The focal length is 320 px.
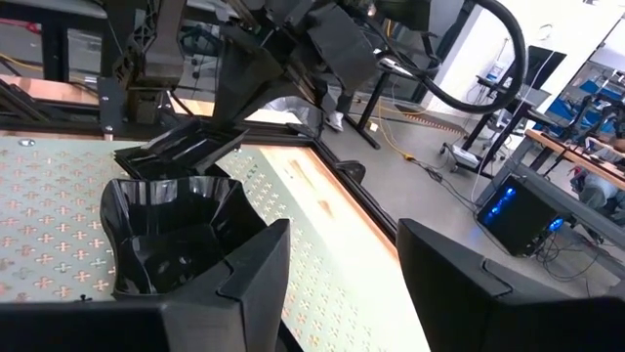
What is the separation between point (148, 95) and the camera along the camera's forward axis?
50.9cm

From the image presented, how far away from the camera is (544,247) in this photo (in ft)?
8.990

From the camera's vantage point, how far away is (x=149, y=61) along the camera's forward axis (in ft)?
1.452

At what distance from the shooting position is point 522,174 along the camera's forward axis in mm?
2725

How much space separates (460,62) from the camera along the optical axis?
5098 mm

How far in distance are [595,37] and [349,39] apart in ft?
20.213

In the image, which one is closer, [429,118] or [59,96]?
[59,96]

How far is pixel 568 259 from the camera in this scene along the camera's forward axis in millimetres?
2884

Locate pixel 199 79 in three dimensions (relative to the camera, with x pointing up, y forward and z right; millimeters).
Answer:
(951, 3116, -1172)

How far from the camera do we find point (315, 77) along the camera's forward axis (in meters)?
0.286

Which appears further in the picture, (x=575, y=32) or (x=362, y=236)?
(x=575, y=32)

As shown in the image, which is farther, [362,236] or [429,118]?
[429,118]

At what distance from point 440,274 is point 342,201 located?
54.8 centimetres

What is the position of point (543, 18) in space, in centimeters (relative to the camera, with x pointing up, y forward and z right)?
(237.9, 472.1, 338.8)

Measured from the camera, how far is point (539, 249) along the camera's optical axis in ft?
8.738

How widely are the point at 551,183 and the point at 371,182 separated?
1.464m

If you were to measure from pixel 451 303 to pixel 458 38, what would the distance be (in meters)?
5.873
